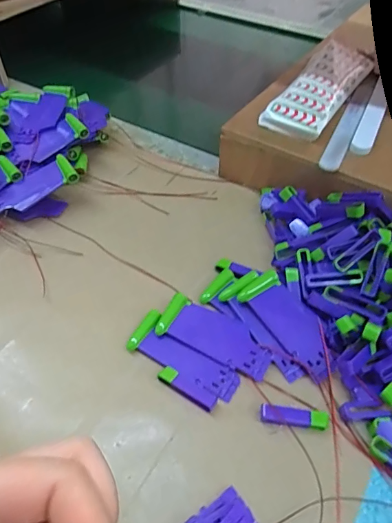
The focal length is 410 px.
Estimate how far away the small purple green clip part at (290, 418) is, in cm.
28.1
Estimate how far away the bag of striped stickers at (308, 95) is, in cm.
44.9
